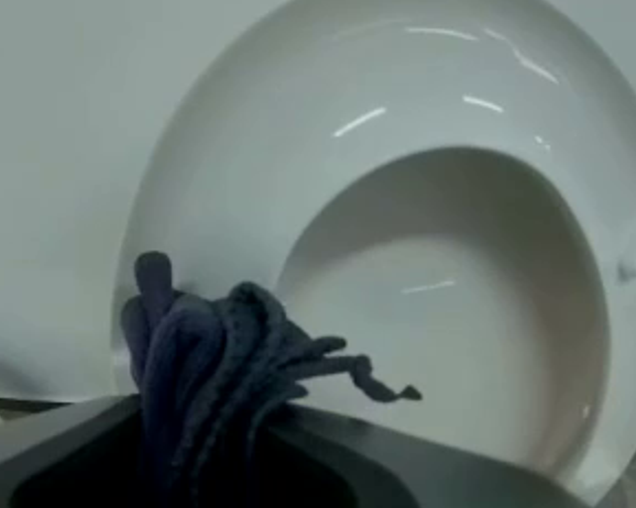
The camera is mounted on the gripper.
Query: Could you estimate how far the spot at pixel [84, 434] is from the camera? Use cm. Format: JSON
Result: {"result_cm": 6.2}
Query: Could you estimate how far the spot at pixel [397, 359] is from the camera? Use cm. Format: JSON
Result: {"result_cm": 19.9}
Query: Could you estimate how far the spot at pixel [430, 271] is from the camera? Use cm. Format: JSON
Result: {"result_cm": 17.7}
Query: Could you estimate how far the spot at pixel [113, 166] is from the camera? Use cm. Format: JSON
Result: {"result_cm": 40.1}
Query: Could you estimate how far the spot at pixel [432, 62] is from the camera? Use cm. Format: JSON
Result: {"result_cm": 11.6}
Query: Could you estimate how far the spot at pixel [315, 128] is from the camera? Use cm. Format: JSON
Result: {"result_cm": 11.8}
